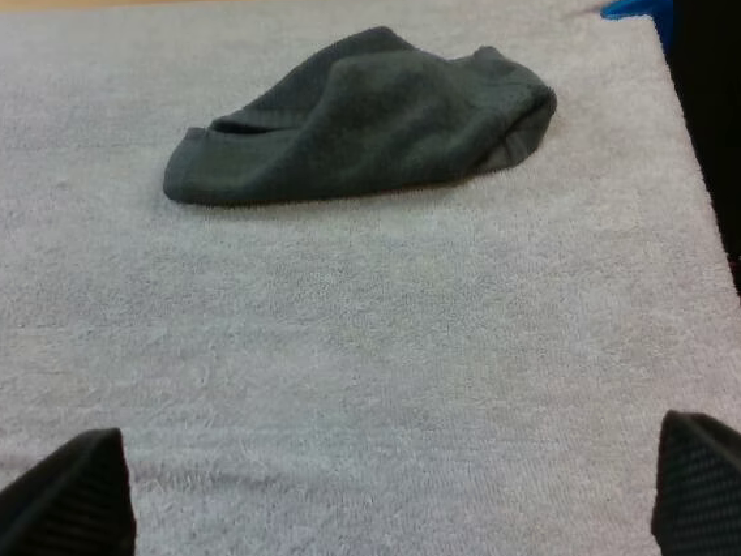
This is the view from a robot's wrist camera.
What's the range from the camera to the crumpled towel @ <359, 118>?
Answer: 50.4 cm
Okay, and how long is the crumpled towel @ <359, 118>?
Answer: 25.0 cm
